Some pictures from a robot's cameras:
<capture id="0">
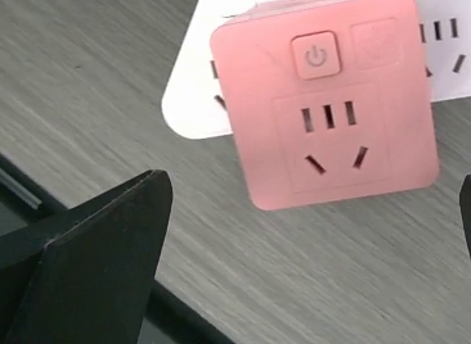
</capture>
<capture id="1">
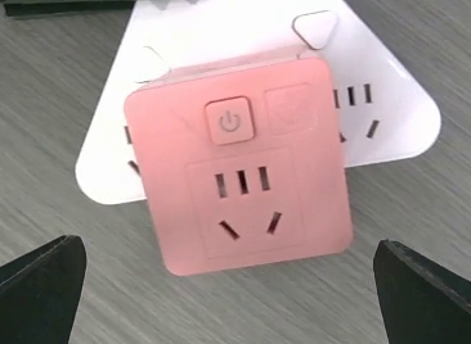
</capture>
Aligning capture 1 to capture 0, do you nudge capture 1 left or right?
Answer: right
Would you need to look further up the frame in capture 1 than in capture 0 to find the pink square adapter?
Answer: no
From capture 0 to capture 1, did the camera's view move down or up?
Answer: up
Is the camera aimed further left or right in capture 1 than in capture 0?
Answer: right
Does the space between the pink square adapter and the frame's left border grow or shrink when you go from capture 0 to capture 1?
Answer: shrink
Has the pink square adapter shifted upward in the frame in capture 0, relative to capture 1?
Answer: yes
